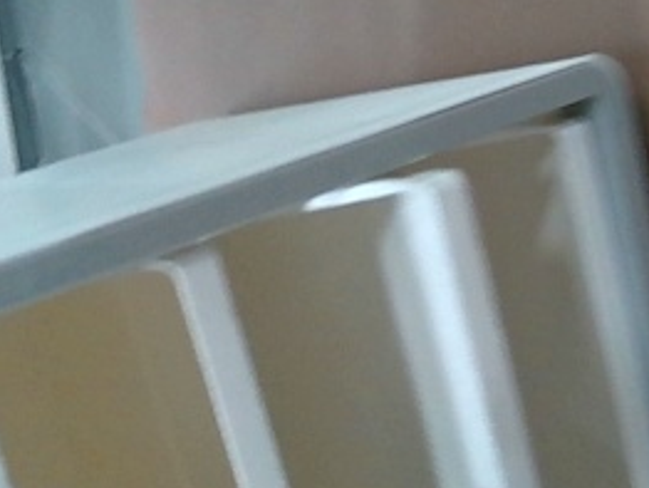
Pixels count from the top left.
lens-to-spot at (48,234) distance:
237 mm
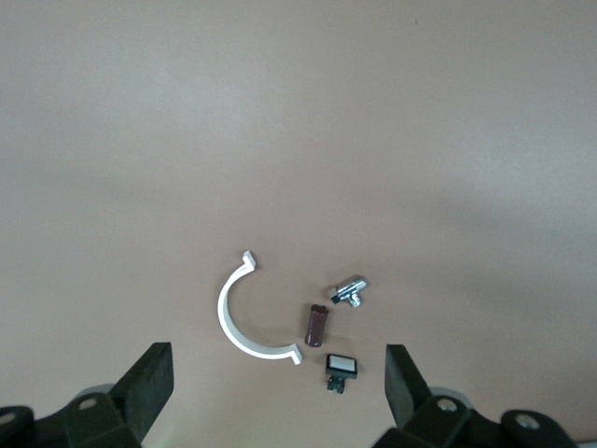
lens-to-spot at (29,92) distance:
540 mm
